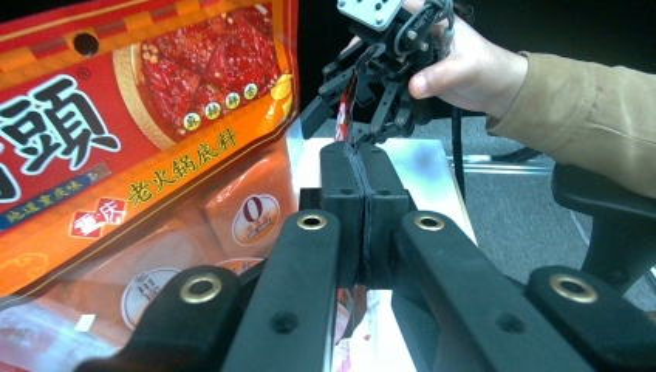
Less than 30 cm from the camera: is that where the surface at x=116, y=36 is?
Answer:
yes
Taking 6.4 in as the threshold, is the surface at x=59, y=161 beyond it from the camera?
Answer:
no
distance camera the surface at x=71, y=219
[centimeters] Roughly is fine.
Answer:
Looks like 14 cm.
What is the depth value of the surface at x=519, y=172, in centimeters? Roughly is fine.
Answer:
128 cm.
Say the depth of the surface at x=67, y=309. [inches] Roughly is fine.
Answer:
6 in, roughly.
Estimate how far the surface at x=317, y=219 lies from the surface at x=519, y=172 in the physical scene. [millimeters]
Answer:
Approximately 1402 mm.
